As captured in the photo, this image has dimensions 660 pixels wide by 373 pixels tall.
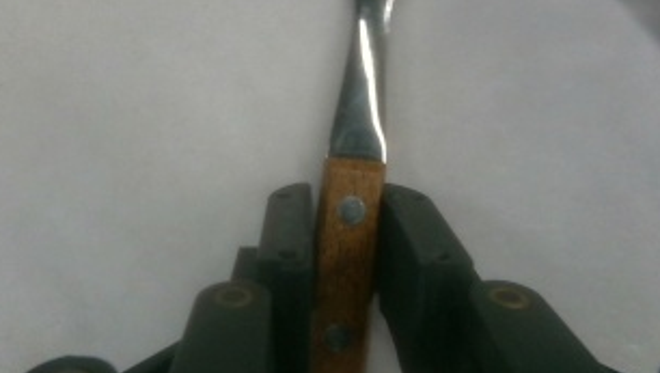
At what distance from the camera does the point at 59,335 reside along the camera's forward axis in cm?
11.1

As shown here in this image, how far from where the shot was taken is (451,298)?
7.0 centimetres

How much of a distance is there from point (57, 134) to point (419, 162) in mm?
89

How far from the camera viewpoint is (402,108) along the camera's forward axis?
11.5 centimetres

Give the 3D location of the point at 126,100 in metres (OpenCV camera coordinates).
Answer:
(-0.050, -0.021, 0.113)

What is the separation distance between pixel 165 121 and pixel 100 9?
0.033 metres

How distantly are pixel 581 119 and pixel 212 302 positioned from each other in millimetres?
97

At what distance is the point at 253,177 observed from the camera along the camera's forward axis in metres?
0.113

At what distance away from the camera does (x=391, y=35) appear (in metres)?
0.115

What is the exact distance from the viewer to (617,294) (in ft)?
0.377

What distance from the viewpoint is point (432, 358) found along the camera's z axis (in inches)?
2.80

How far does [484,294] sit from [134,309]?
0.084 metres

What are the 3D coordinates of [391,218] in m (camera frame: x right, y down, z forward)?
(0.011, 0.006, 0.083)

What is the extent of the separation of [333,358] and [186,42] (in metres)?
0.081

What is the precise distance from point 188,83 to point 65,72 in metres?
0.031

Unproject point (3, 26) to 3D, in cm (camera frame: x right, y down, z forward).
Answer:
(-8.2, -4.0, 11.2)

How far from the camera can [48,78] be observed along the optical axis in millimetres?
112

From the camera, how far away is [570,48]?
116 mm
